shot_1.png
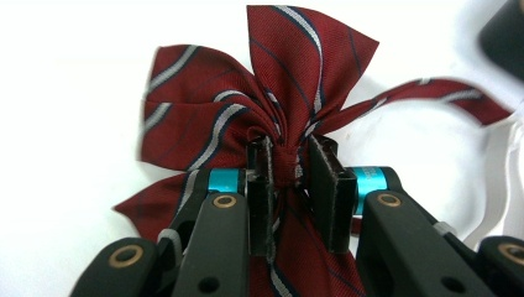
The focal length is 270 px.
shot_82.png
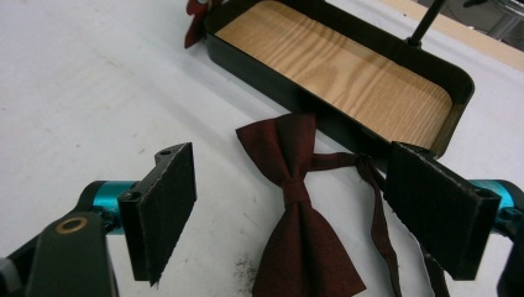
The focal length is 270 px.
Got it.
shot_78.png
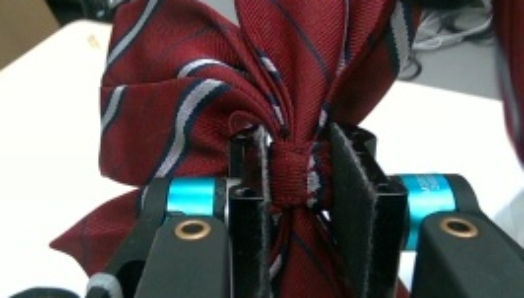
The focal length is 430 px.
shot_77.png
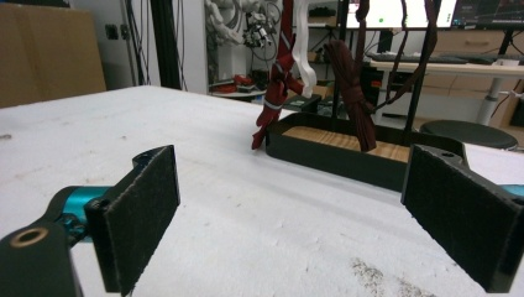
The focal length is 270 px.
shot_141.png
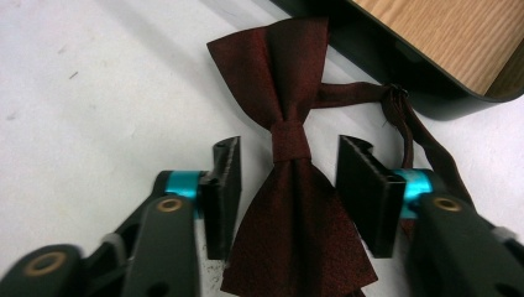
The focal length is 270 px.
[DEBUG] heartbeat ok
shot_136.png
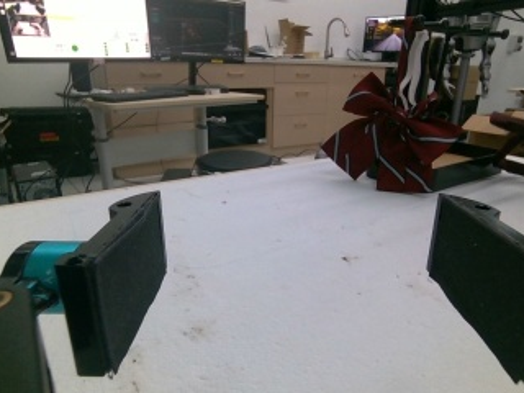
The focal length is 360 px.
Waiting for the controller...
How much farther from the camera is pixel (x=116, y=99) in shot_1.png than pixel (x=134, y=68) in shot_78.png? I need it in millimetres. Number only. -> 31
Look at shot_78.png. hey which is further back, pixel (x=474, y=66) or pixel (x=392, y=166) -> pixel (x=474, y=66)
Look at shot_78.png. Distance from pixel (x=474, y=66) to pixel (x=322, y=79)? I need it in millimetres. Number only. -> 1400
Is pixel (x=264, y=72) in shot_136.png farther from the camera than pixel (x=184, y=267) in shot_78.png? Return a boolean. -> true
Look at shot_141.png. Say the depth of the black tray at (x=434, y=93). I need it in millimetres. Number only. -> 113
